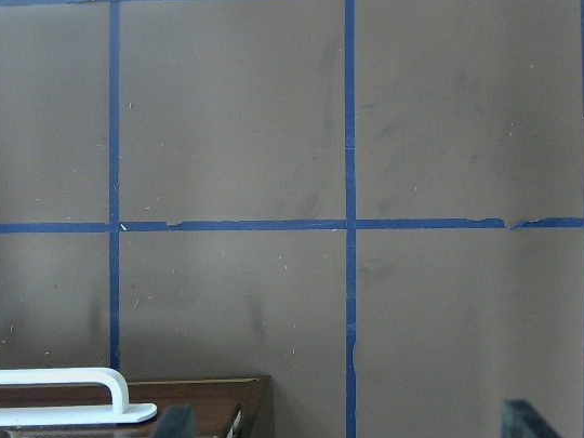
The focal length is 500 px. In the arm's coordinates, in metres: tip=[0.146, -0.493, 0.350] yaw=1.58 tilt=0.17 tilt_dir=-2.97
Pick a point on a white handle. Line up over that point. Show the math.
White handle: at (124, 411)
Spot straight below the gripper: (331, 312)
Offset right in the picture ≈ -0.164 m
Offset up in the picture ≈ -0.062 m
Picture right, in the arm's axes = (cos(yaw), sin(yaw)) = (cos(1.58), sin(1.58)) = (-0.009, 1.000)
Picture up, in the arm's axes = (-sin(yaw), cos(yaw)) = (-1.000, -0.009)
Move = offset right * picture right + offset up * picture up = -0.164 * (-0.009, 1.000) + (-0.062) * (-1.000, -0.009) = (0.063, -0.163) m
Target = tip + move = (0.146, -0.493) + (0.063, -0.163) = (0.209, -0.656) m
Length of the move = sqrt(0.063^2 + (-0.163)^2) = 0.175 m
Lined up before moving (within 0.02 m)? 0.175 >= 0.02, so no
